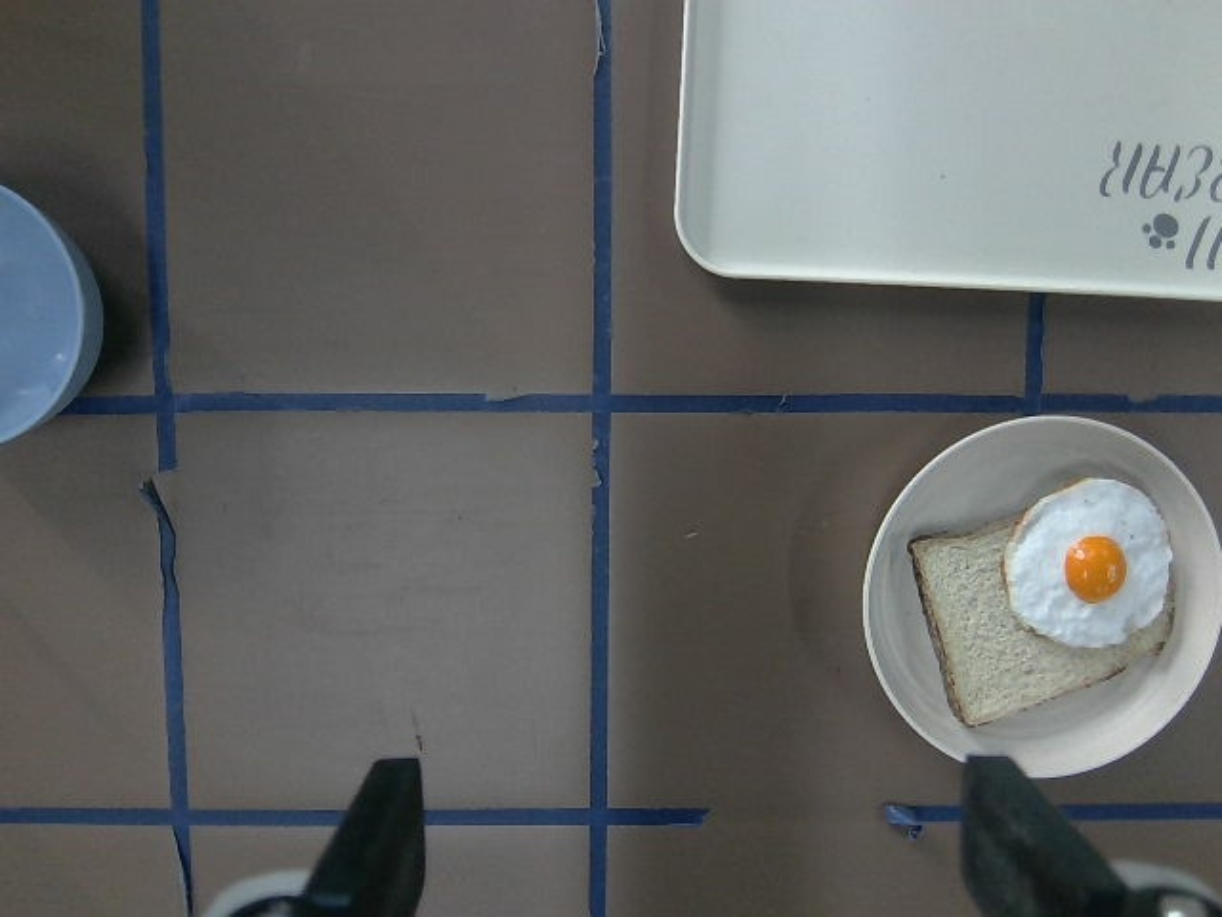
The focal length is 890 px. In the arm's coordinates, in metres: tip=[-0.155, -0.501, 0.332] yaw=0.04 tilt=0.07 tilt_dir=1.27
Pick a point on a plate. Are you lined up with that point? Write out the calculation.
Plate: pixel (995, 472)
Where the gripper would land: (629, 538)
Gap right in the picture ≈ 0.201 m
Gap up in the picture ≈ 0.032 m
Picture right, in the arm's axes = (cos(yaw), sin(yaw)) = (cos(0.04), sin(0.04)) = (0.999, 0.040)
Picture up, in the arm's axes = (-sin(yaw), cos(yaw)) = (-0.040, 0.999)
Move = gap right × picture right + gap up × picture up = 0.201 × (0.999, 0.040) + 0.032 × (-0.040, 0.999) = (0.200, 0.040) m
New position = tip + move = (-0.155, -0.501) + (0.200, 0.040) = (0.045, -0.461) m
Distance to move = √(0.200² + 0.040²) = 0.204 m
Lined up (within 0.02 m)? 0.204 ≥ 0.02, so no
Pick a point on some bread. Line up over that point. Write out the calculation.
Bread: pixel (999, 667)
Where the gripper would land: (629, 538)
Gap right in the picture ≈ 0.201 m
Gap up in the picture ≈ -0.075 m
Picture right, in the arm's axes = (cos(yaw), sin(yaw)) = (cos(0.04), sin(0.04)) = (0.999, 0.040)
Picture up, in the arm's axes = (-sin(yaw), cos(yaw)) = (-0.040, 0.999)
Move = gap right × picture right + gap up × picture up = 0.201 × (0.999, 0.040) + (-0.075) × (-0.040, 0.999) = (0.204, -0.067) m
New position = tip + move = (-0.155, -0.501) + (0.204, -0.067) = (0.049, -0.568) m
Distance to move = √(0.204² + (-0.067)²) = 0.215 m
Lined up already (within 0.02 m)? 0.215 ≥ 0.02, so no
